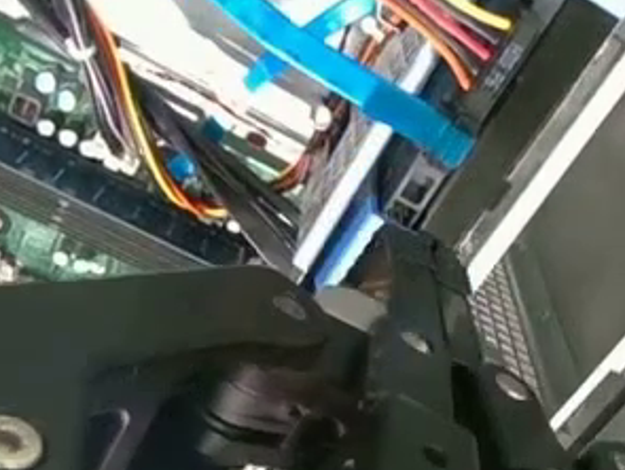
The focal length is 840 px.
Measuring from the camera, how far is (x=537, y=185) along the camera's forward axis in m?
0.205

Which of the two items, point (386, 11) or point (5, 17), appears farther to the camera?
point (5, 17)

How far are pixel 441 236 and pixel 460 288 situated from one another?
6.0 cm

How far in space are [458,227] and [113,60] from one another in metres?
0.138

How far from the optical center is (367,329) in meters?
0.124

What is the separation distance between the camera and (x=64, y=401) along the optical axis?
0.264 feet

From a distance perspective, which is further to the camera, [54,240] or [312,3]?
[54,240]

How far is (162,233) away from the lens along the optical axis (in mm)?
351

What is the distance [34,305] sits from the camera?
92 mm

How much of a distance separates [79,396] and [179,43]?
0.290m

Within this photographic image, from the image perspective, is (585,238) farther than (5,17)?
No

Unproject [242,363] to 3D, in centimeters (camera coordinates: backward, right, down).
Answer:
(-10.8, -0.9, 1.7)

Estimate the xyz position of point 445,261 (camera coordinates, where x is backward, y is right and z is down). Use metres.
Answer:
(-0.162, 0.026, 0.005)

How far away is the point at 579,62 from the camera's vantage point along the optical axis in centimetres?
19.3

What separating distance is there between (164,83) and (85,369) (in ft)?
0.941

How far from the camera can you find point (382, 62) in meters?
0.258

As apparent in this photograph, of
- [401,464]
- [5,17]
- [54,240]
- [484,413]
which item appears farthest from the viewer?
[54,240]

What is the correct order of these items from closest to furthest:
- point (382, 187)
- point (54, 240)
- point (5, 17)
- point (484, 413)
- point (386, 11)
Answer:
point (484, 413) < point (382, 187) < point (386, 11) < point (5, 17) < point (54, 240)

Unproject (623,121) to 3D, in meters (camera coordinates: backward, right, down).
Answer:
(-0.325, 0.121, -0.044)

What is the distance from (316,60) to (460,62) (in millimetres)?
33

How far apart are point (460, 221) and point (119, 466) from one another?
13.1 cm

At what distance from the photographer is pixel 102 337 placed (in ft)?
0.303

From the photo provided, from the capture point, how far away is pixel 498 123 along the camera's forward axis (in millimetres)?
201
